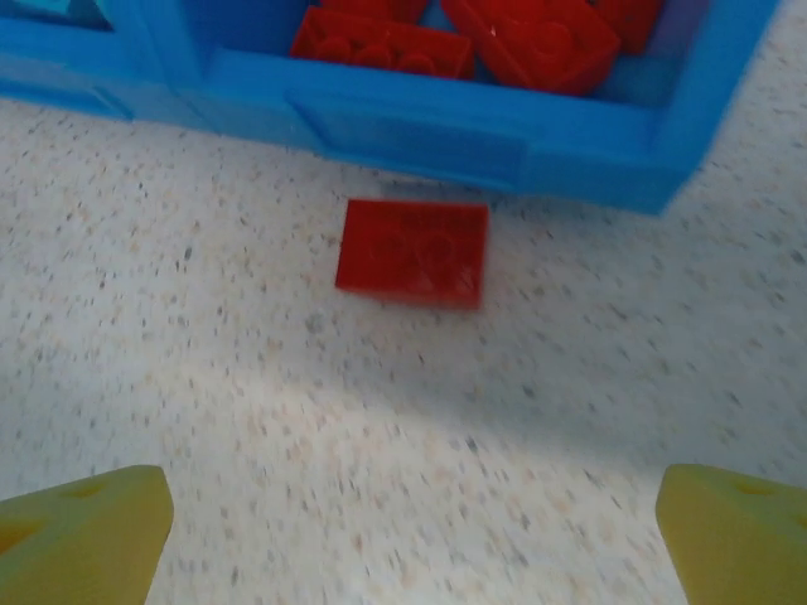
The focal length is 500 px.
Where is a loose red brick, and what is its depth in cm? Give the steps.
Pixel: (414, 253)
Opposite edges: (340, 246), (485, 258)
Size in the image = sqrt((485 - 340)**2 + (258 - 246)**2) = 145 px
Physical size ~ 4.8 cm
Distance from the camera = focal length * physical size / size in the image = 500 * 4.8 / 145 = 16.6 cm
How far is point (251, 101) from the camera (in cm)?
14.6
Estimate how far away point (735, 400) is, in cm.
15.6
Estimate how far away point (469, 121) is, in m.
0.131
